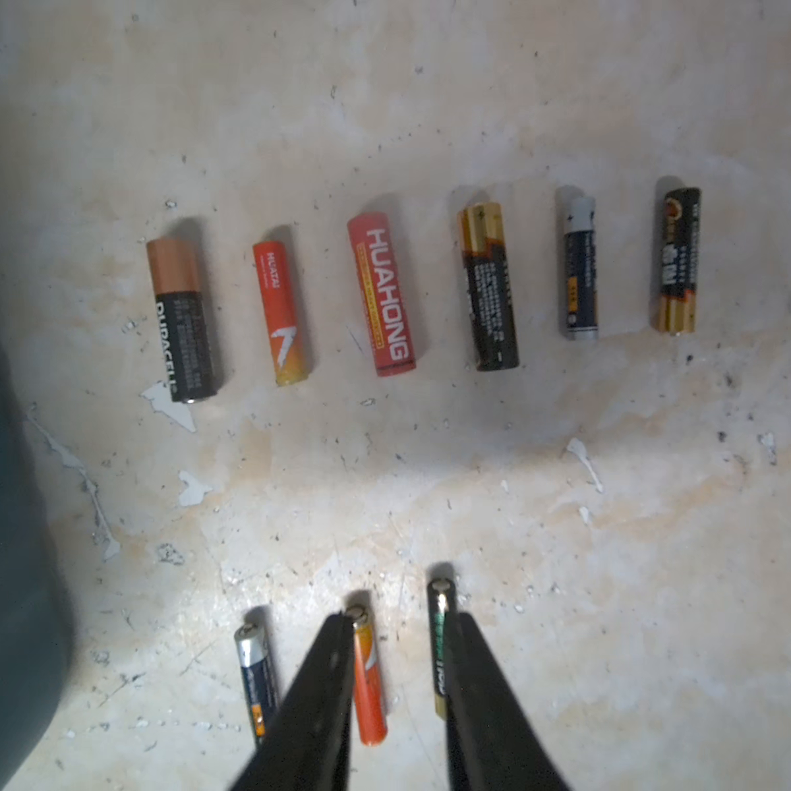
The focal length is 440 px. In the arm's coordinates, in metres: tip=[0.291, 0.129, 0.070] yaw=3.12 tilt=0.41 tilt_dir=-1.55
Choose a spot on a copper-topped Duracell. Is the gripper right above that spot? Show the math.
Copper-topped Duracell: pixel (171, 254)
Spot straight below the gripper: (396, 534)
Error right in the image ≈ -0.071 m
Error up in the image ≈ 0.086 m
Image right, in the arm's axes = (cos(yaw), sin(yaw)) = (cos(3.12), sin(3.12)) = (-1.000, 0.022)
Image up, in the arm's axes = (-sin(yaw), cos(yaw)) = (-0.022, -1.000)
Move = error right * image right + error up * image up = -0.071 * (-1.000, 0.022) + 0.086 * (-0.022, -1.000) = (0.069, -0.088) m
New position = tip + move = (0.291, 0.129) + (0.069, -0.088) = (0.360, 0.041) m
Length of the move = sqrt(0.069^2 + (-0.088)^2) = 0.112 m
Lined up (within 0.02 m)? 0.112 >= 0.02, so no
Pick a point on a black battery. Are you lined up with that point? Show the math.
Black battery: pixel (478, 218)
Spot straight below the gripper: (396, 534)
Error right in the image ≈ 0.024 m
Error up in the image ≈ 0.098 m
Image right, in the arm's axes = (cos(yaw), sin(yaw)) = (cos(3.12), sin(3.12)) = (-1.000, 0.022)
Image up, in the arm's axes = (-sin(yaw), cos(yaw)) = (-0.022, -1.000)
Move = error right * image right + error up * image up = 0.024 * (-1.000, 0.022) + 0.098 * (-0.022, -1.000) = (-0.026, -0.097) m
New position = tip + move = (0.291, 0.129) + (-0.026, -0.097) = (0.265, 0.032) m
Length of the move = sqrt((-0.026)^2 + (-0.097)^2) = 0.100 m
Lined up (within 0.02 m)? 0.100 >= 0.02, so no
